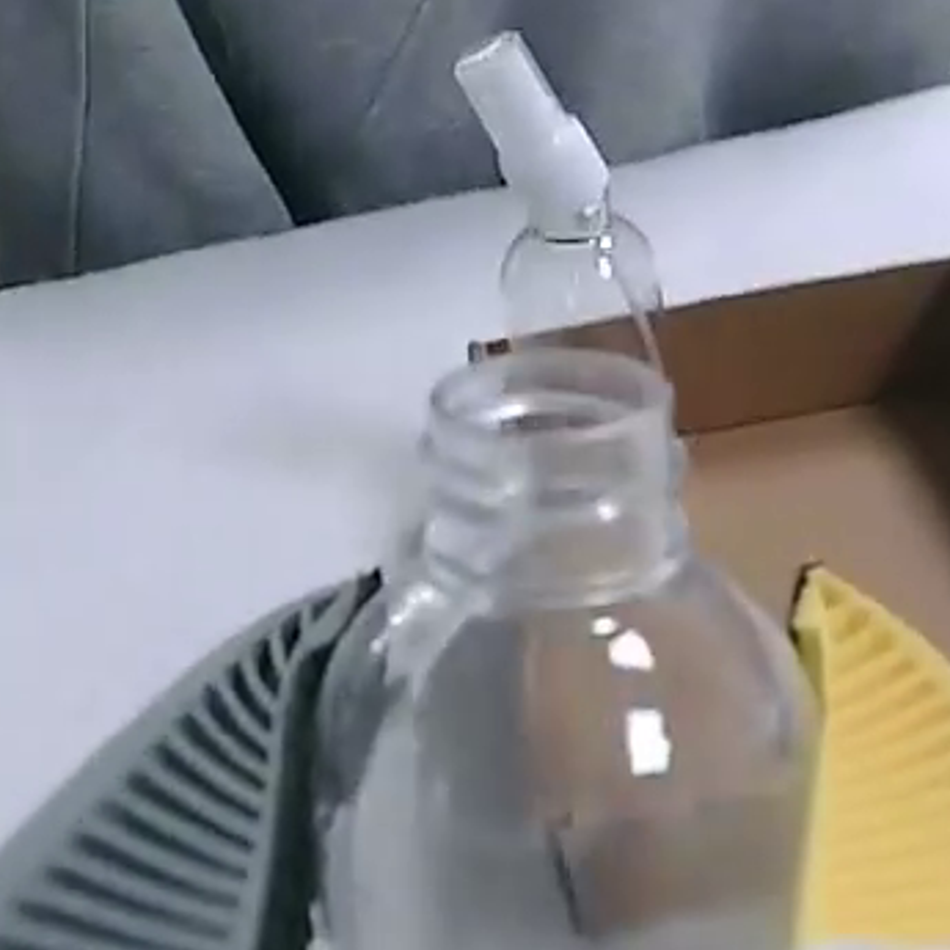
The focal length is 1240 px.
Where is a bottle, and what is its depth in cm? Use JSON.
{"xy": [568, 736], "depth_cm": 9.2}
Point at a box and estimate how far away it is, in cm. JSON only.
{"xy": [888, 428], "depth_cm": 40.9}
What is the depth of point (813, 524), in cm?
38.5
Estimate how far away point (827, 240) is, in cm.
48.8
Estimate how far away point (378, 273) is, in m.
0.522
